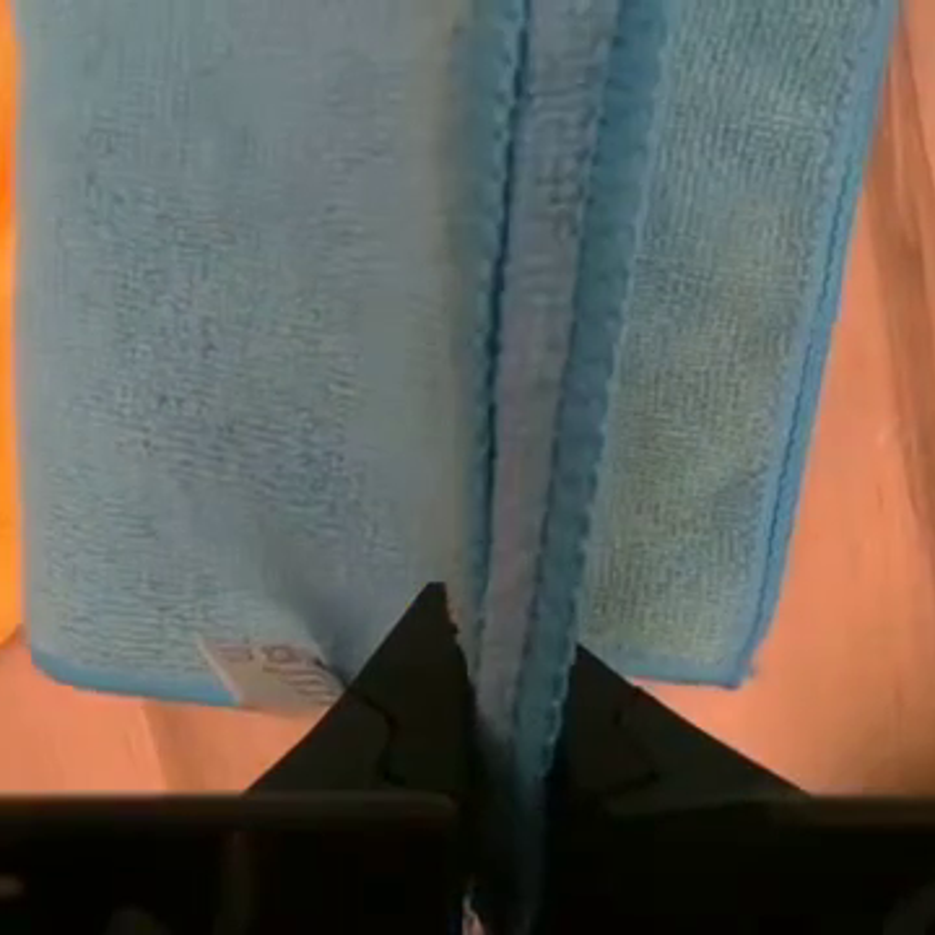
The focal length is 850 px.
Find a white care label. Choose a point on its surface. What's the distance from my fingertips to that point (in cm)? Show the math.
Where the fingertips would meet: at (476, 615), depth ≈ 10.9 cm
White care label: at (276, 673), depth ≈ 13.6 cm
Ahead = object depth - fingertip depth = 13.6 - 10.9 = 2.7 cm
Right of the fingertips ≈ -2.9 cm
Down from the fingertips ≈ 1.4 cm
Distance = √(ahead² + right² + down²) = √(2.7² + (-2.9)² + 1.4²) = 4.2 cm
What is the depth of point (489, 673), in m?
0.076
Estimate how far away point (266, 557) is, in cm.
13.2
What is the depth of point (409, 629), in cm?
9.0
